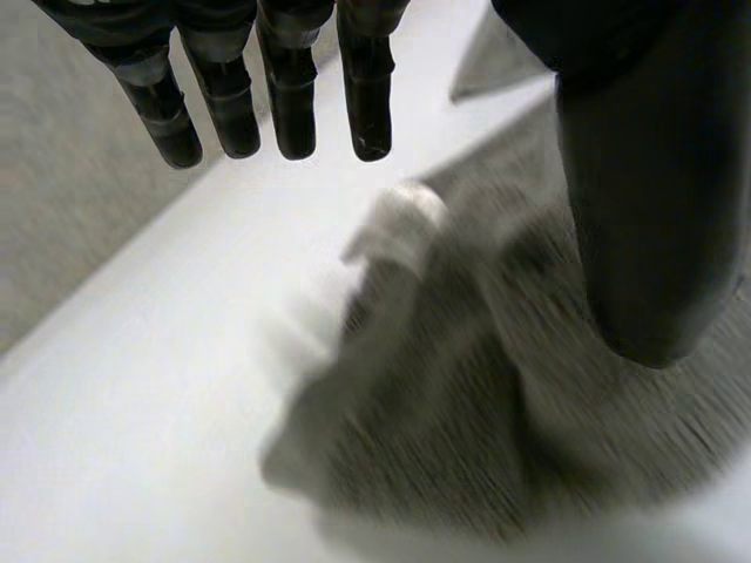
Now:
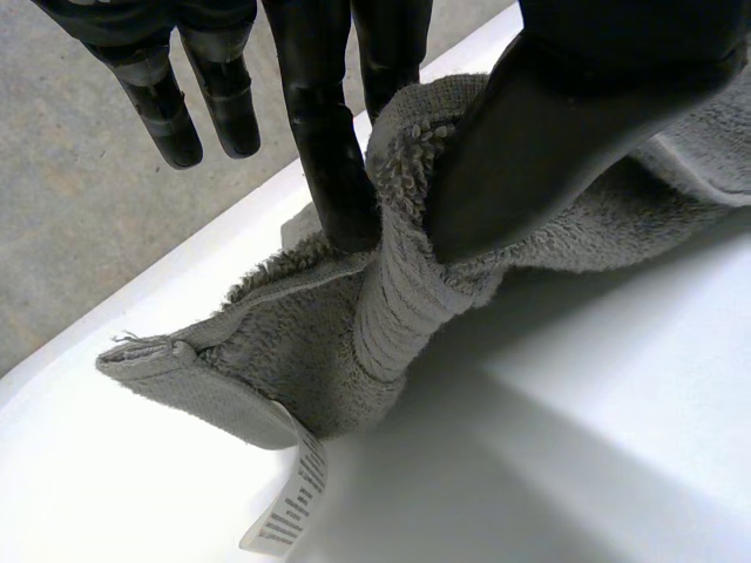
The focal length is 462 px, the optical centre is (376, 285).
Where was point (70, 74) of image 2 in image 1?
[0, 56]
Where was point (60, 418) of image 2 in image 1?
[49, 415]
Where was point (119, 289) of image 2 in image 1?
[88, 279]
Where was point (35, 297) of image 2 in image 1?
[2, 295]
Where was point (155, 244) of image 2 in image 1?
[119, 230]
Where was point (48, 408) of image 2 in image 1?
[35, 407]
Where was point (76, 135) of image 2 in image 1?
[18, 123]
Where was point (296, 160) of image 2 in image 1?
hidden
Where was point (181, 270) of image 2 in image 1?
[150, 255]
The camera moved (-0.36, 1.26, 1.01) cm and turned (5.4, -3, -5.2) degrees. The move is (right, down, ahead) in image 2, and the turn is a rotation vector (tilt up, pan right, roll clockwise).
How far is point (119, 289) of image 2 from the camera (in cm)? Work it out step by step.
In image 1: (88, 279)
Lens distortion: small
Without the rotation = (88, 279) rotated by (-5.4, 3, 5.2) degrees = (120, 298)
Shift in y = 298 - 289 = 9 px, too small to triangulate
Depth ~ 64.7 cm
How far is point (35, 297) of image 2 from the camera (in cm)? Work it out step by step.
In image 1: (2, 295)
Lens distortion: small
Without the rotation = (2, 295) rotated by (-5.4, 3, 5.2) degrees = (38, 306)
Shift in y = 306 - 297 = 9 px, too small to triangulate
Depth ~ 60.6 cm
